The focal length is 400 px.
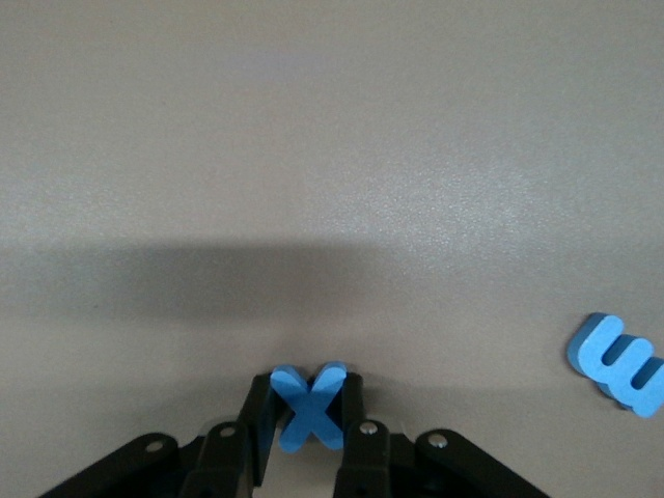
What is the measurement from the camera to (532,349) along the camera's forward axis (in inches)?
6.13

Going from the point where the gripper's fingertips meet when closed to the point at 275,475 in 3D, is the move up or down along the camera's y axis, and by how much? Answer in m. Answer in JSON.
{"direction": "down", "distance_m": 0.030}

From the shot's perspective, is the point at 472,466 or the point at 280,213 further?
the point at 280,213

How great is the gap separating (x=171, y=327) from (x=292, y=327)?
0.048 meters

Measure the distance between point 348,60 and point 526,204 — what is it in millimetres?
90

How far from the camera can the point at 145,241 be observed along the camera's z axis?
0.159 m

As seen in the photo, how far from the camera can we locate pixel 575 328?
15.5 cm

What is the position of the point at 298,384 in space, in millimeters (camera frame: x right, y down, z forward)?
(-13, 49, 147)

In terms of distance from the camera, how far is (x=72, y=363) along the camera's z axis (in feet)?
0.525

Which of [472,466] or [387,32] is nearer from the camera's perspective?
[472,466]

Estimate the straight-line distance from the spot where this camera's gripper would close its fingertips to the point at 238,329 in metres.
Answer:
0.040

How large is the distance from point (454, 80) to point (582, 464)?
158 mm

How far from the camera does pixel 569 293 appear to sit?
15.5cm

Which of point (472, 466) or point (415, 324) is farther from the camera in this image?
point (415, 324)

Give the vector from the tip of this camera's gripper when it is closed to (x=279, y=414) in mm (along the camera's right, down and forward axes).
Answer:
(-10, 4, -8)

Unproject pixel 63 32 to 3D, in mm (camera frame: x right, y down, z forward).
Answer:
(-109, -88, 160)

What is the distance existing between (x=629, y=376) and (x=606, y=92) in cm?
10.8

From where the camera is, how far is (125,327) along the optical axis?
159mm

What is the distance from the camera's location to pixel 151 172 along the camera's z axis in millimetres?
159

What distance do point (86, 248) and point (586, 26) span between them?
216 millimetres

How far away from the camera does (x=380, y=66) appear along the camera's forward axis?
0.157 metres

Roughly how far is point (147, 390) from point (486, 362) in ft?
0.441

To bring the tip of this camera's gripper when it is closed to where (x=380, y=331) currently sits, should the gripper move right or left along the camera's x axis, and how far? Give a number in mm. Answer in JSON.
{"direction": "right", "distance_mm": 29}

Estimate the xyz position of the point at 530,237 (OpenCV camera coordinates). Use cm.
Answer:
(7.6, -0.5, 15.6)

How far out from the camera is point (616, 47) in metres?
0.154
